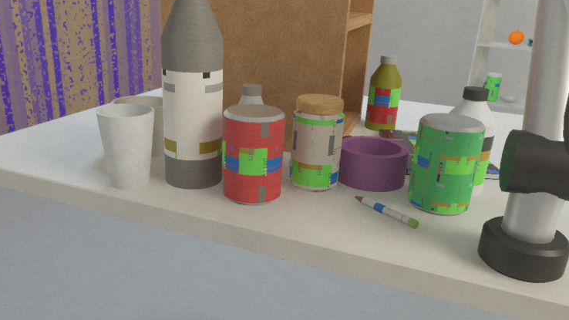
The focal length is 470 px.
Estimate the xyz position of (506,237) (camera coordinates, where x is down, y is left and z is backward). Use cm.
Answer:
(7.4, -21.1, -46.1)

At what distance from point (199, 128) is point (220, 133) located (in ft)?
0.130

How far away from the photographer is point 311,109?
0.582 meters

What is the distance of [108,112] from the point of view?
59.8cm

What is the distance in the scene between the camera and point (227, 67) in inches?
29.65

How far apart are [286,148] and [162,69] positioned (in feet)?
0.858

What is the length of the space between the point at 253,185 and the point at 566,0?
0.346m

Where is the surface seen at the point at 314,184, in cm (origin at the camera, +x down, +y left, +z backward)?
(3.2, -3.8, -61.1)

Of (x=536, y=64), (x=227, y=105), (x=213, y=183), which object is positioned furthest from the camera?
(x=227, y=105)

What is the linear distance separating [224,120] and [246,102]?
0.149 m

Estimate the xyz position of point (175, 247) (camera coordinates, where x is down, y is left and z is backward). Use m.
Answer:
(0.349, 0.438, -1.874)

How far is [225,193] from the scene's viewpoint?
580mm

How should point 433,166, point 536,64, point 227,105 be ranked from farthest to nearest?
point 227,105, point 433,166, point 536,64

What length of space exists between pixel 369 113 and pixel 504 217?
0.464 metres

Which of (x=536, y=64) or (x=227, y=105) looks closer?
(x=536, y=64)

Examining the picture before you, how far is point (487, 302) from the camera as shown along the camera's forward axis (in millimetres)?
450

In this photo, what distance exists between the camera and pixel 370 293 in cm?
167.1

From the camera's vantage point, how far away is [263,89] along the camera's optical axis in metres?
0.746

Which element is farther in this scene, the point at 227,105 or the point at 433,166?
the point at 227,105

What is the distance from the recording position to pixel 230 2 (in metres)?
0.719

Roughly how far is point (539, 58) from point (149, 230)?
1779mm

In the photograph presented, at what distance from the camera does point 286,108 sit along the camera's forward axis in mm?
744
